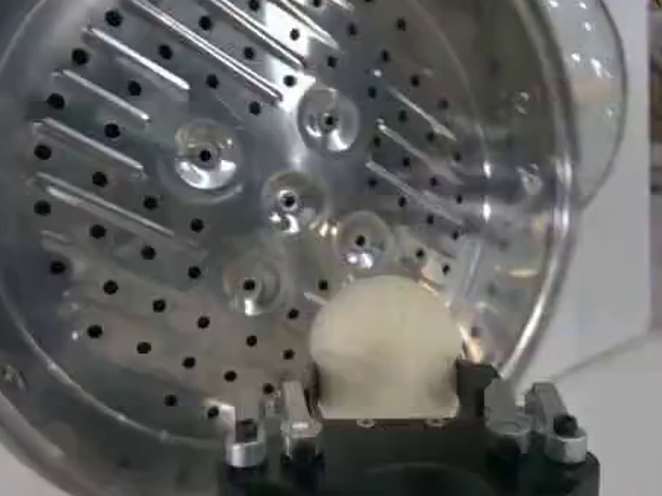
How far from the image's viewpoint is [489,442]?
0.398ft

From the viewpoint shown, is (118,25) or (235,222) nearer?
(118,25)

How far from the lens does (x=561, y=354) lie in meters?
0.582

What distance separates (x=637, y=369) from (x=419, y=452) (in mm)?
581

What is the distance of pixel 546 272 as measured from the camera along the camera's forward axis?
0.856 feet

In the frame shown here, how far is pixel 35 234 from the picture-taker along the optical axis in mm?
225

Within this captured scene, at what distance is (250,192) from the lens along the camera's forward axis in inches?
10.32

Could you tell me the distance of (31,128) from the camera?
0.217 metres

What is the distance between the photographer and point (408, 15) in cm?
28.3

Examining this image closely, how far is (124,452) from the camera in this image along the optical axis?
0.791 ft

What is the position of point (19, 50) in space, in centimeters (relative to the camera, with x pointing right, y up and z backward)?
(-12.8, 8.1, -20.7)

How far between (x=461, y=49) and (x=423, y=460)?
0.843ft

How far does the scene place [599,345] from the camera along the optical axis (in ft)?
1.999

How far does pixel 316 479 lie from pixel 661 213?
1.445 metres

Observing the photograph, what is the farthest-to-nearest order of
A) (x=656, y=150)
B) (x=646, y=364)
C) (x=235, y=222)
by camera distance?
(x=656, y=150) > (x=646, y=364) > (x=235, y=222)

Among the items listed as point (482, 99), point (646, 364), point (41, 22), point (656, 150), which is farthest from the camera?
point (656, 150)

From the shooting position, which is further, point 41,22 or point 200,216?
point 200,216

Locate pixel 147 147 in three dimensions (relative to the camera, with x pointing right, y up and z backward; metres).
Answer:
(-0.088, 0.048, -0.239)

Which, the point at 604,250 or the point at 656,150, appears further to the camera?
the point at 656,150

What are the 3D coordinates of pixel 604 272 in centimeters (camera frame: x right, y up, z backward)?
(35.6, -3.1, -59.6)

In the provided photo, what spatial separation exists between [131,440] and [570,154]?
280 mm

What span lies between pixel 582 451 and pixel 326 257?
187mm

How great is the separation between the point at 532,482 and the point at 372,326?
88 millimetres
